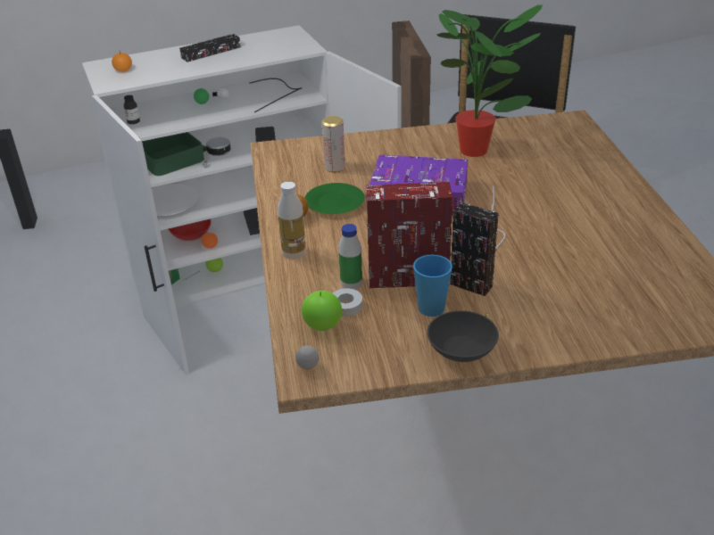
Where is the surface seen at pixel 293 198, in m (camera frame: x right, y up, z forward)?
(-0.132, 0.143, 1.716)

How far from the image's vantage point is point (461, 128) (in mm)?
2092

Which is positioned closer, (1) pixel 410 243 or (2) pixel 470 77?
(1) pixel 410 243

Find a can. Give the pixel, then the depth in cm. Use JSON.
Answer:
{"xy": [333, 144], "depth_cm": 204.0}

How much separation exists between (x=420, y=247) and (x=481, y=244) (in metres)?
0.121

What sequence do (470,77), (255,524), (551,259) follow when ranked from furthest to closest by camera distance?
(255,524) → (470,77) → (551,259)

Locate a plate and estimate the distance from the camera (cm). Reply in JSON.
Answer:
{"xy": [335, 198], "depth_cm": 198.2}

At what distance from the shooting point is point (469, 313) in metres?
1.562

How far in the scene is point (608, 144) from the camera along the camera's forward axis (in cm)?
216.4

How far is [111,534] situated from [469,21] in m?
1.651

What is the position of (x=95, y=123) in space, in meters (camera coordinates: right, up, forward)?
(-1.244, 0.685, 3.944)

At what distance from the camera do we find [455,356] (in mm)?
1464

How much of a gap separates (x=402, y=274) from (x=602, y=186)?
625 millimetres

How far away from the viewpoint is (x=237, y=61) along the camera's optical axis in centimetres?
272.9

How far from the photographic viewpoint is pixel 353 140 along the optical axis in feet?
7.315

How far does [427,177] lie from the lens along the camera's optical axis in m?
1.930

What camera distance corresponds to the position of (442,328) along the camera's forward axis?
1.559 meters

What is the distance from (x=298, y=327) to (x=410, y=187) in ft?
1.137

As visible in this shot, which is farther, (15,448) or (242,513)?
(15,448)
